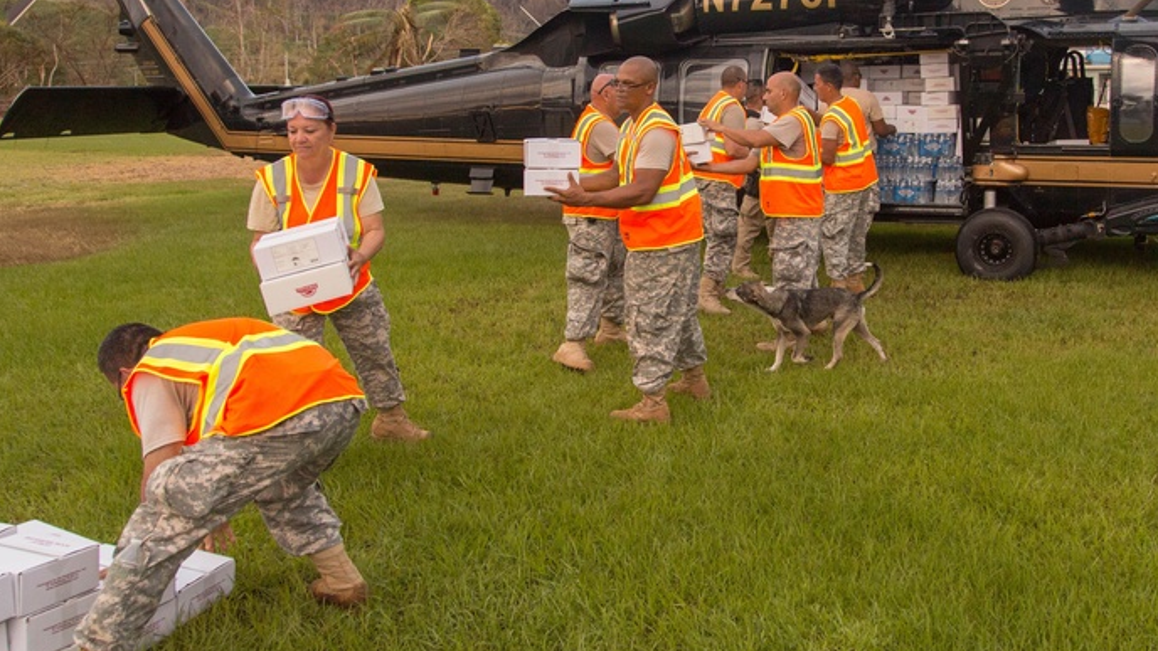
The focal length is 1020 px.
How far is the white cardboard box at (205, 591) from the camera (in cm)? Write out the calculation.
Endpoints: (198, 550), (198, 615)
True size ≈ 23.3 cm
Apparent size = 615 - 550 = 65 px
Distance from the camera = focal length · true size / apparent size = 1020 · 23.3 / 65 = 365.6 cm
